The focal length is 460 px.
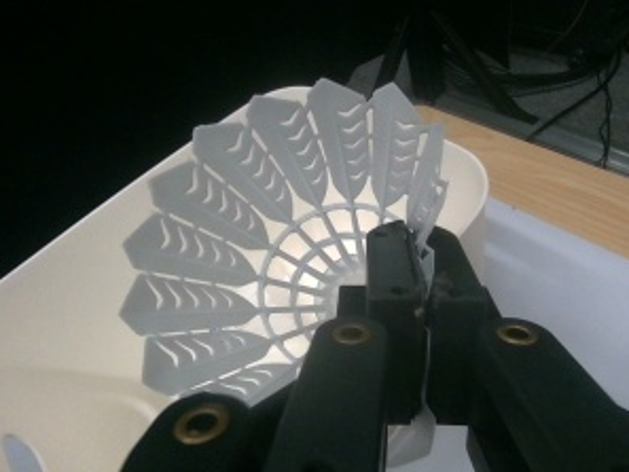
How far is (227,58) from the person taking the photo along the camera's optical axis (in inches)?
48.42

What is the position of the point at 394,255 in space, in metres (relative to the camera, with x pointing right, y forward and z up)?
(0.017, 0.096, -0.004)

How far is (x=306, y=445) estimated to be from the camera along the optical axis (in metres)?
0.05

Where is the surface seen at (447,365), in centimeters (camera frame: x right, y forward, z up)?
(2.3, 7.7, -2.2)

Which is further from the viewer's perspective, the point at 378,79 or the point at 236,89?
the point at 378,79

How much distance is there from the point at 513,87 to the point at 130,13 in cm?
109.0

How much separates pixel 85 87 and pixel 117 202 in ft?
3.07

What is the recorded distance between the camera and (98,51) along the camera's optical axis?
1.06 m

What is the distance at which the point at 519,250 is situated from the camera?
0.35m

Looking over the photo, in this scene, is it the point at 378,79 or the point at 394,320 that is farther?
the point at 378,79

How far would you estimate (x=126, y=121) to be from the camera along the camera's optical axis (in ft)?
3.82

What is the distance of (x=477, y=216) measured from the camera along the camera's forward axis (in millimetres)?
200

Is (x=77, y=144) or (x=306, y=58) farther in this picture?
(x=306, y=58)

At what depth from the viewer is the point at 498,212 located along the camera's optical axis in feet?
1.23

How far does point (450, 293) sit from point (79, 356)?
11.78 inches

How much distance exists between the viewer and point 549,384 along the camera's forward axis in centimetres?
5.7

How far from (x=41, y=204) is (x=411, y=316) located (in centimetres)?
124.9

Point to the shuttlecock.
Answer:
[274, 259]
